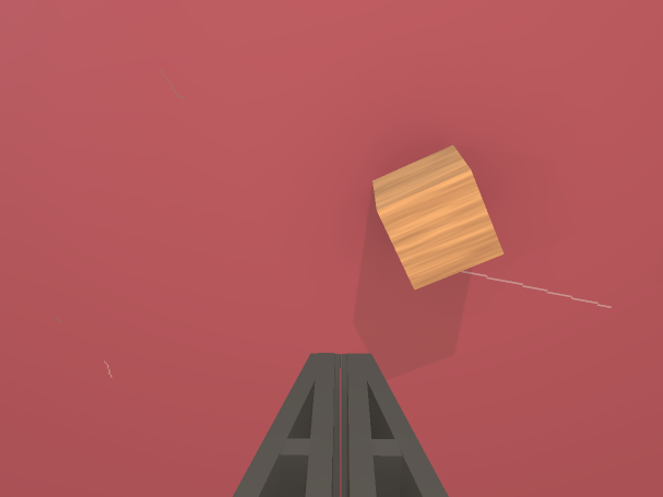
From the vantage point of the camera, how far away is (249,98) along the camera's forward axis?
0.162 metres

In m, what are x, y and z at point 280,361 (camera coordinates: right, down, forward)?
(-0.018, 0.040, 0.199)

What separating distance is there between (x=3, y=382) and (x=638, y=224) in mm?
225

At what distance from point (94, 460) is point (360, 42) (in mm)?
184

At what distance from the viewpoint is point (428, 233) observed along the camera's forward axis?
5.90 inches

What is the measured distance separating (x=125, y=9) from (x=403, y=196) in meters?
0.091

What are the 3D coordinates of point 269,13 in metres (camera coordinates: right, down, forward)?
(-0.017, -0.064, 0.153)

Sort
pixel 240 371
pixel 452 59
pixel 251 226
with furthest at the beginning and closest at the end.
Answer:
pixel 240 371
pixel 251 226
pixel 452 59

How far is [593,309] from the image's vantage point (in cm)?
18.8

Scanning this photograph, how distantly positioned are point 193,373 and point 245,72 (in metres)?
0.107

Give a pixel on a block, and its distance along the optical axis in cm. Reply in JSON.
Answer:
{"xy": [436, 217], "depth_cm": 14.8}

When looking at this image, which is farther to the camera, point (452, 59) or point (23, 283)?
point (23, 283)

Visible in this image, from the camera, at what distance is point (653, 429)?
0.683 ft

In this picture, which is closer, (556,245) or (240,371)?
(556,245)

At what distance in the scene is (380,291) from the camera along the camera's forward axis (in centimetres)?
18.7

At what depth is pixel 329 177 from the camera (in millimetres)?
171

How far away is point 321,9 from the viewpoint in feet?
0.498

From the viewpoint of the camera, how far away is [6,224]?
18.0 centimetres
